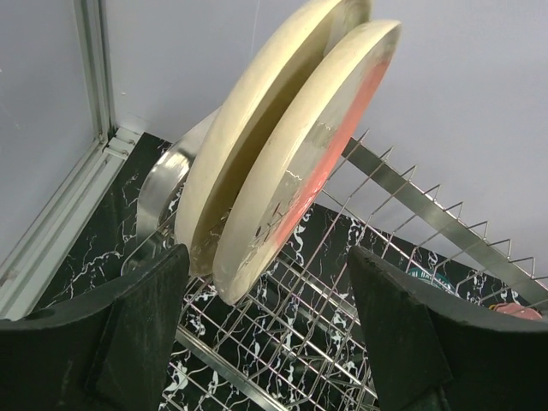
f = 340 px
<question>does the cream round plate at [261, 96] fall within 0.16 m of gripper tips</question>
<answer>Yep</answer>
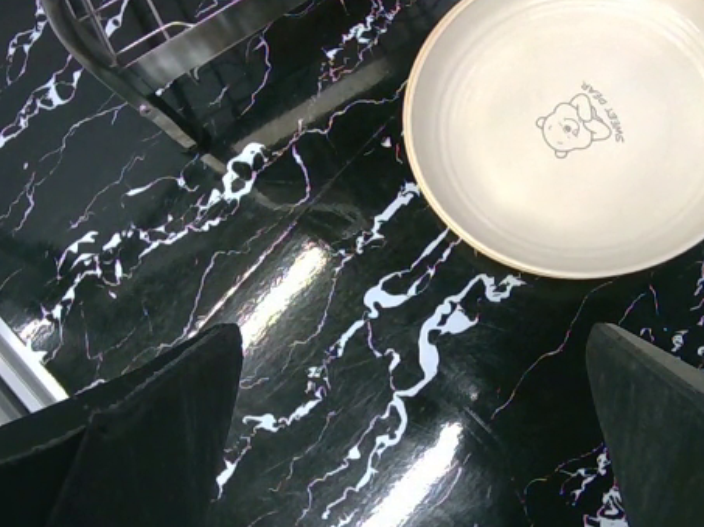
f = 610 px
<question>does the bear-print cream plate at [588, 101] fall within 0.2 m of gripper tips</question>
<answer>Nope</answer>
